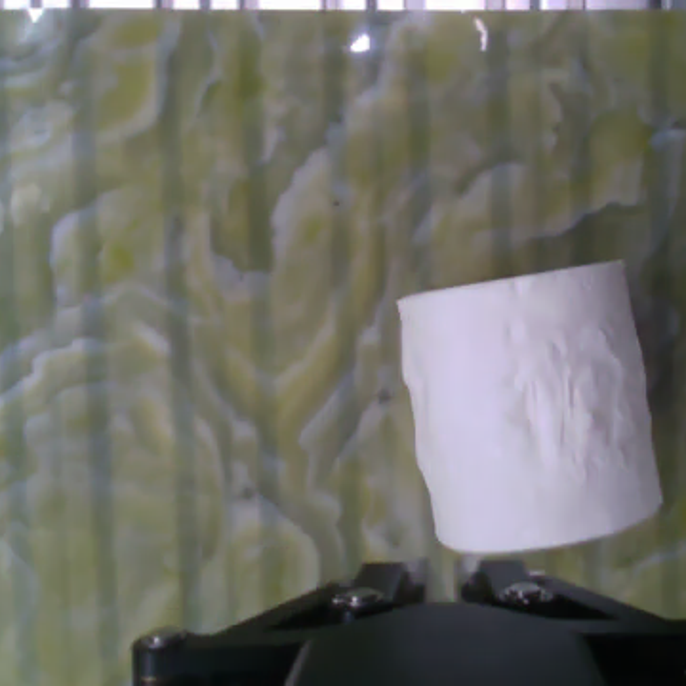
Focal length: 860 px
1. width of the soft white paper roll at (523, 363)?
The soft white paper roll at (523, 363): about 9.7 centimetres.
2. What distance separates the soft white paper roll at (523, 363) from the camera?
The camera is 33.9 centimetres from the soft white paper roll at (523, 363).
